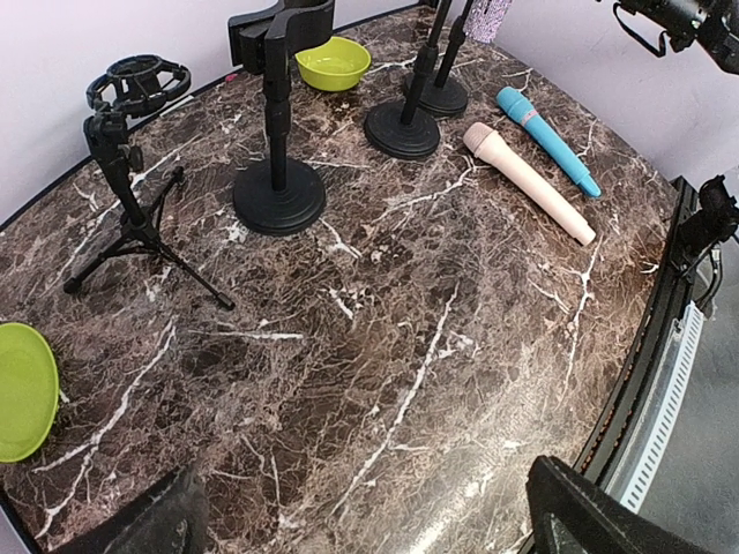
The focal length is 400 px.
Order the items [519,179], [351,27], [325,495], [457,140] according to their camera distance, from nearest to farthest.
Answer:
1. [325,495]
2. [519,179]
3. [457,140]
4. [351,27]

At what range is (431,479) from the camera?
1.127 ft

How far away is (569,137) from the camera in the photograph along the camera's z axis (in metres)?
0.617

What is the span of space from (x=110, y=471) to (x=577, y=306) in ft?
1.845

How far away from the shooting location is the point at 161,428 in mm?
325

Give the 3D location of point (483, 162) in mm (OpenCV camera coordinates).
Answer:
(179, -169, 541)

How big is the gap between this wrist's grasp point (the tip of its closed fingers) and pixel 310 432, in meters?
0.275

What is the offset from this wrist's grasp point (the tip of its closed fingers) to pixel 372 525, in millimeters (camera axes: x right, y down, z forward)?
(9, 173, 224)

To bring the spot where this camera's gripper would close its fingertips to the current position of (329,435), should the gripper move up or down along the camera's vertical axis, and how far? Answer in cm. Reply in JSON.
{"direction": "down", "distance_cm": 9.2}

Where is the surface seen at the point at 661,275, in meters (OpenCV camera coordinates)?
(0.486, -0.006, 0.513)

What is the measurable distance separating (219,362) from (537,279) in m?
0.381

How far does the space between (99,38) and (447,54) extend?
485 mm

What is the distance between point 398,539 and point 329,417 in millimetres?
137

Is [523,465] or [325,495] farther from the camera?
[523,465]

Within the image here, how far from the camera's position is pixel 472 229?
0.482 meters

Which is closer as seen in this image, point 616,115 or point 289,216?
point 289,216

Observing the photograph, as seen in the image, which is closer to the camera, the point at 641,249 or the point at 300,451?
the point at 300,451

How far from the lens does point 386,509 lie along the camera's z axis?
1.067 ft

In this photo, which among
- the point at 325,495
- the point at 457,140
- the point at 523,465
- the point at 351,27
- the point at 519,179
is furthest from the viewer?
the point at 351,27

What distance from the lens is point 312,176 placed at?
45.8 cm

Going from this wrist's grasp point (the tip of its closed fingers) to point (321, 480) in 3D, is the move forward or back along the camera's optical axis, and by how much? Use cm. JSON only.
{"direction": "forward", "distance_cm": 23.7}

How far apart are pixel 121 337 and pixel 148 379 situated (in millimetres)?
55

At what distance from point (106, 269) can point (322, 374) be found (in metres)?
0.268

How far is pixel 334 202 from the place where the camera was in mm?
466

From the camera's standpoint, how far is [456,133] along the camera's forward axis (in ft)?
1.840

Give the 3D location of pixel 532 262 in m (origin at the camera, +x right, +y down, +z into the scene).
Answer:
(0.221, -0.021, 0.475)

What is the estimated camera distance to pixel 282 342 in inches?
15.07
